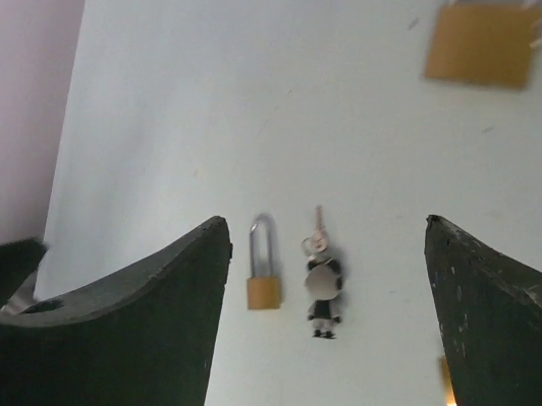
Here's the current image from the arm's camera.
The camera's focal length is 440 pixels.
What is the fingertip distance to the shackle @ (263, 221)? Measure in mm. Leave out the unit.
234
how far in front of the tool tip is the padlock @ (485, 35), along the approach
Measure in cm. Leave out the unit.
16.0
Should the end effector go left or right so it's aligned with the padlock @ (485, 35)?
right
